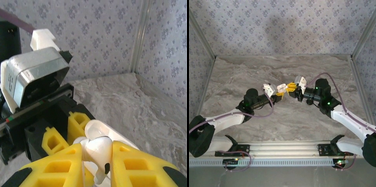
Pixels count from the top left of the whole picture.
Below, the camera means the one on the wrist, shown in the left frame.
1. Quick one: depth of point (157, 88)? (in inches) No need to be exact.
28
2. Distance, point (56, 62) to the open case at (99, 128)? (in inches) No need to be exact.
3
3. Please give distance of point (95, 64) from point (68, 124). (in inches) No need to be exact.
26
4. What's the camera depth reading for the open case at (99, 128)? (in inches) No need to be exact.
6
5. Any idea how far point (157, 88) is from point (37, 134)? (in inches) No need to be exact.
27
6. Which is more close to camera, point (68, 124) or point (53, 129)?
point (53, 129)
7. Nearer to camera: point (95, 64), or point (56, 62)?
point (56, 62)
